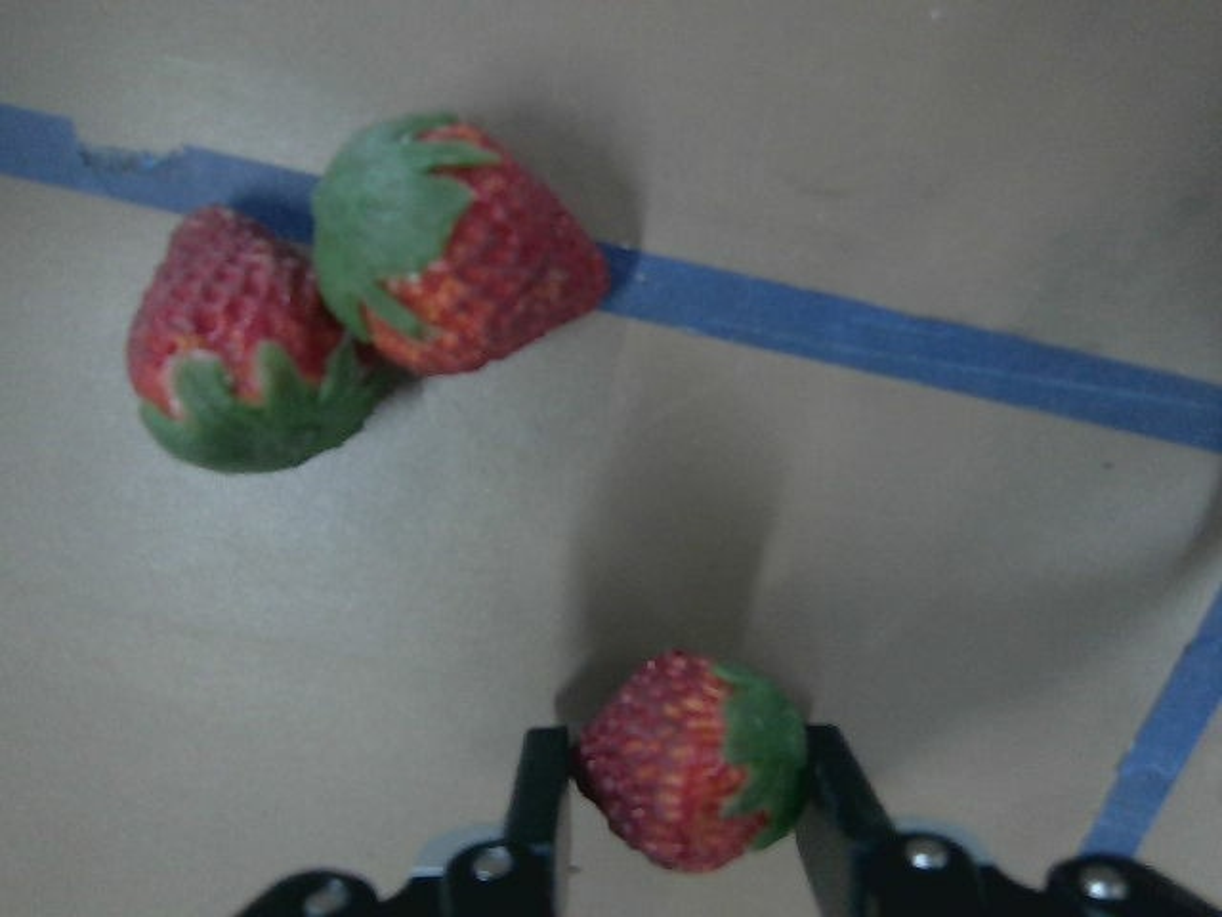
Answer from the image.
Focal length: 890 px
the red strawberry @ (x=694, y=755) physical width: 3.4 cm.
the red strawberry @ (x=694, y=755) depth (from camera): 13.2 cm.
